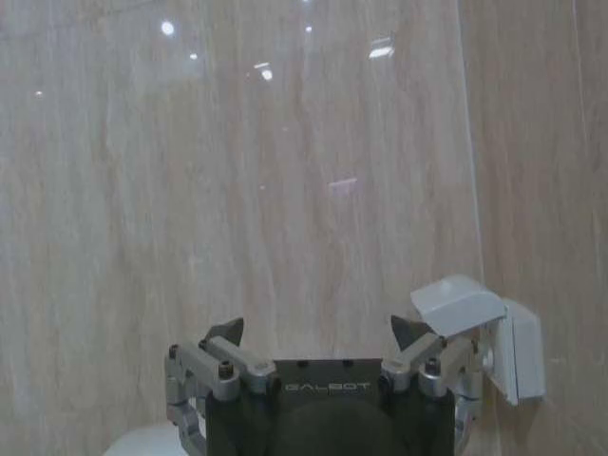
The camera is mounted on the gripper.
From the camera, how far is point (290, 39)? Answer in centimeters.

Approximately 48.2cm.

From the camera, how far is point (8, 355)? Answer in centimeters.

Approximately 53.8cm.

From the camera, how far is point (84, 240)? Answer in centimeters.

Approximately 52.1cm.

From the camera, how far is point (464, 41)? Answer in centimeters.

Approximately 44.8cm.

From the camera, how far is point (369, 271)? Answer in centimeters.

Approximately 47.4cm.

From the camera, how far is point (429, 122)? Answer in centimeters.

Approximately 46.3cm.

